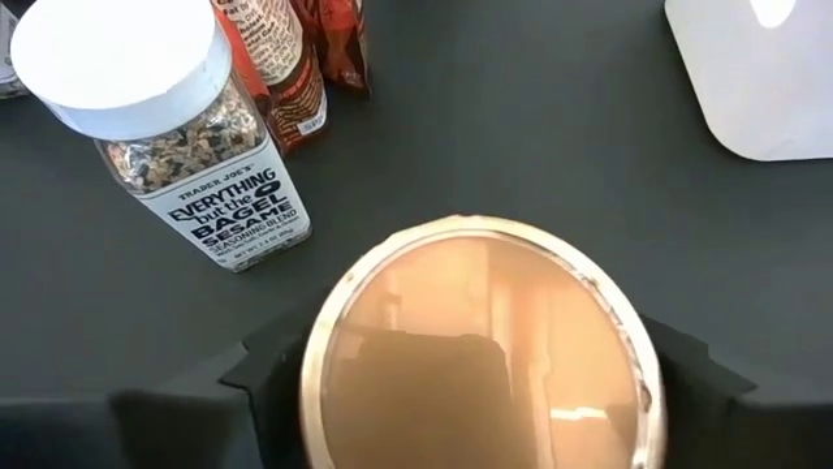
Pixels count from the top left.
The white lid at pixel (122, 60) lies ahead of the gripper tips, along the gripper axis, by 0.8 cm.
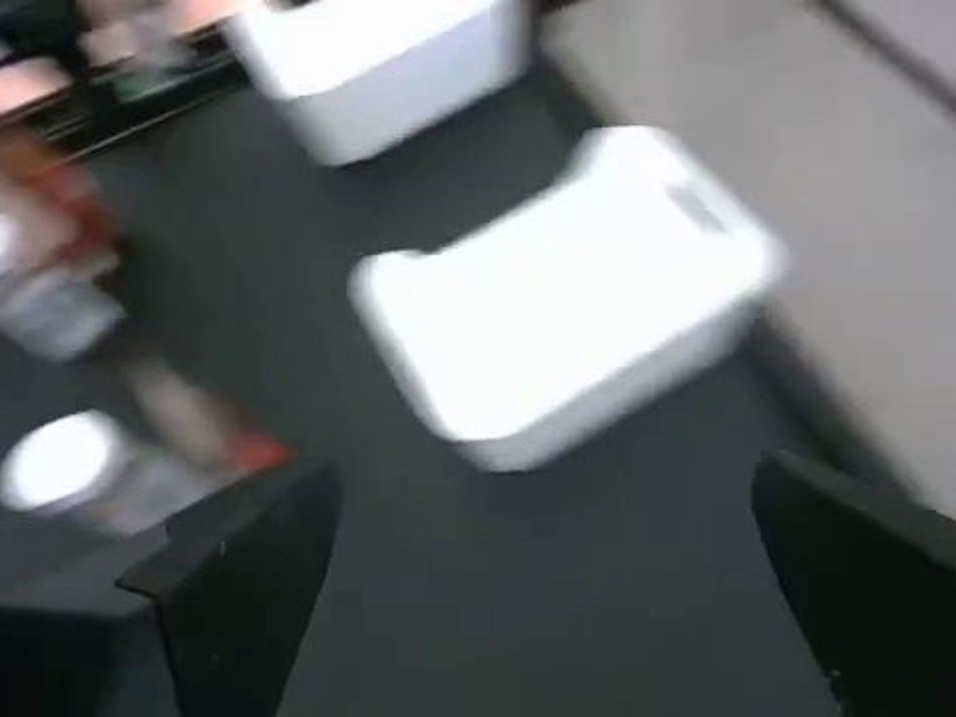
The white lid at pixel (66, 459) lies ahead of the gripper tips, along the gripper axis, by 18.8 cm.
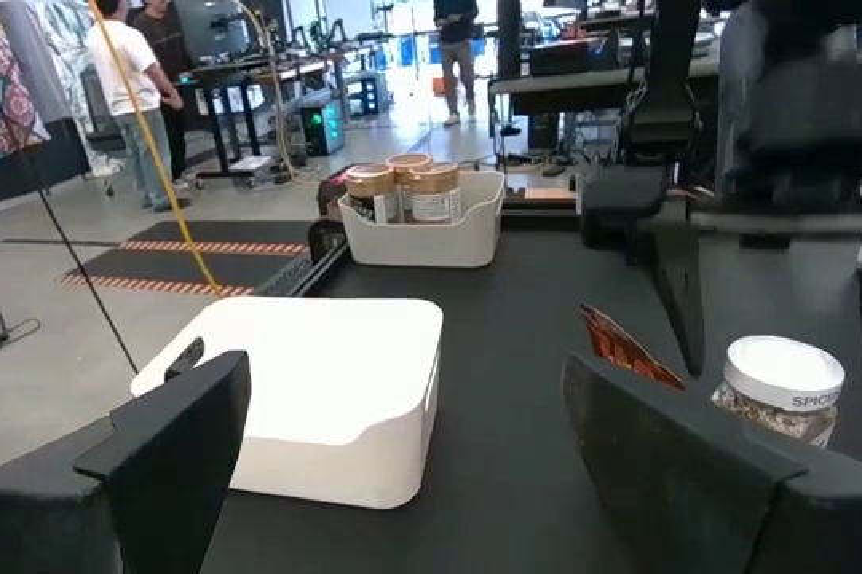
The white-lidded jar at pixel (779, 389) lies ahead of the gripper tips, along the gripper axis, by 10.6 cm.
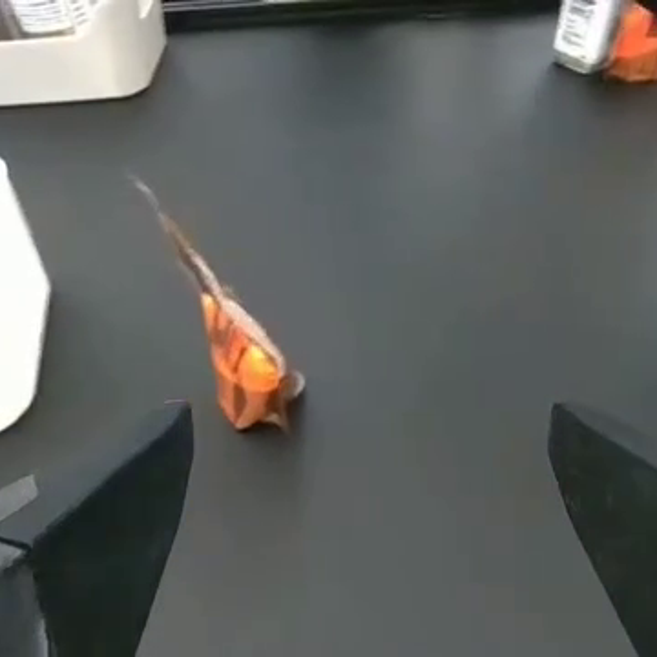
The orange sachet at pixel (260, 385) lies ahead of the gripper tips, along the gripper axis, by 13.0 cm.
